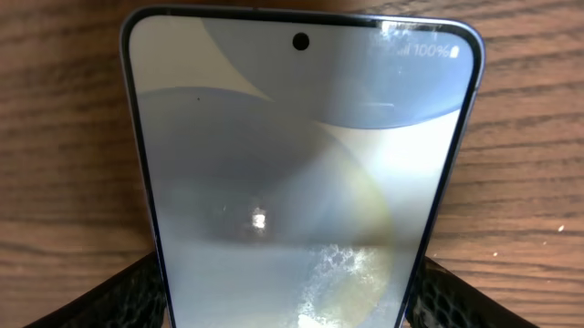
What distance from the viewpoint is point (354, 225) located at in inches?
3.04

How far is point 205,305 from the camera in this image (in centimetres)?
9.0

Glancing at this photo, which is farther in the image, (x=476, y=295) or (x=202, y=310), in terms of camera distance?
(x=202, y=310)

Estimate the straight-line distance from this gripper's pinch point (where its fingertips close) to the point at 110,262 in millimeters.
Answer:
60

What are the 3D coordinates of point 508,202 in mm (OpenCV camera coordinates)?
(62, 11, 85)

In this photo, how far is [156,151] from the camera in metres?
0.069

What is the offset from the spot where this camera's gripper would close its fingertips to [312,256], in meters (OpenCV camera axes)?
(0.006, -0.008, -0.014)

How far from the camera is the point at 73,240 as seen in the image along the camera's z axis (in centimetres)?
9.4

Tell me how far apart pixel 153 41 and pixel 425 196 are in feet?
0.233

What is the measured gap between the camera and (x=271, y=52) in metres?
0.059

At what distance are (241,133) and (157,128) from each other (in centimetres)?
1.9

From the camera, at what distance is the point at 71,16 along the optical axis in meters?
0.066

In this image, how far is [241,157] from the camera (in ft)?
0.227

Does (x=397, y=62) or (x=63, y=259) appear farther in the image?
(x=63, y=259)

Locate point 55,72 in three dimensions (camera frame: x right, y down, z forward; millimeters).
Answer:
(-57, -22, 71)

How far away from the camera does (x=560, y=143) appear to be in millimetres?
76

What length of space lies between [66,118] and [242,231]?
5.4 cm

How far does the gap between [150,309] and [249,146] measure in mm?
56

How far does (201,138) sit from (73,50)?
0.037 metres

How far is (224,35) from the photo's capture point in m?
0.058

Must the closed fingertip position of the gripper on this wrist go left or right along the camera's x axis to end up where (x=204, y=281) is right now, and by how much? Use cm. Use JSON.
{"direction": "left", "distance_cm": 2.5}

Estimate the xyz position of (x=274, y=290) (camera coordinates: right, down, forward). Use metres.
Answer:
(-0.005, 0.037, 0.087)

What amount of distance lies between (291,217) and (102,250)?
0.216ft
